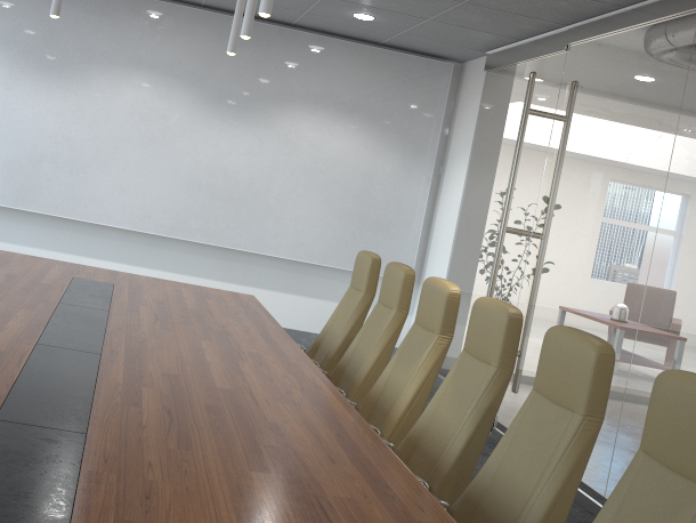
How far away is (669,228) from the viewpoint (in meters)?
6.56

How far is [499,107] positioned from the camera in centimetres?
994

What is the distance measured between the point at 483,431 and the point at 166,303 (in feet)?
8.22

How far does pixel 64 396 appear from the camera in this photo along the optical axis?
10.7 ft

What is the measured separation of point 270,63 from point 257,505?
28.6 ft

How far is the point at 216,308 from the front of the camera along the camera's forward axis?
20.5 feet

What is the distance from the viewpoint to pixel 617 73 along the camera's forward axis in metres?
7.60

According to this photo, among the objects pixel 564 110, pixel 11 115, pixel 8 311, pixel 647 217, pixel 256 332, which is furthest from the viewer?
pixel 11 115

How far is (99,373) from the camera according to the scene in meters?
3.70

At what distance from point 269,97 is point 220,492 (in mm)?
8602

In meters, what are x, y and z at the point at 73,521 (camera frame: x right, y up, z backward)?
(-0.59, -0.56, -2.19)

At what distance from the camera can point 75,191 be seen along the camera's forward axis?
34.6ft

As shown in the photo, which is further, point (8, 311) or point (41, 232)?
point (41, 232)

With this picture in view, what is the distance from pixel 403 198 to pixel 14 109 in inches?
170

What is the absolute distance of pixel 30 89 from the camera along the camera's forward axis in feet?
33.9

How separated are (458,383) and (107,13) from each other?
7.38m

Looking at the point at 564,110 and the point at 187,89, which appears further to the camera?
the point at 187,89

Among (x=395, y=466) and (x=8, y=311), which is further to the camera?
(x=8, y=311)

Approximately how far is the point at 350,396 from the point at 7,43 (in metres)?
6.54

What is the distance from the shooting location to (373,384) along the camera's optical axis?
571cm

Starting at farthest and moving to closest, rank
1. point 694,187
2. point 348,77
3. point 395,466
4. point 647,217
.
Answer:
1. point 348,77
2. point 647,217
3. point 694,187
4. point 395,466

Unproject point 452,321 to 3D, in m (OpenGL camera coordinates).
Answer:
(0.50, -0.29, -4.98)

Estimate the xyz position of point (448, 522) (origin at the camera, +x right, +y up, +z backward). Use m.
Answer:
(0.27, -0.70, -2.80)
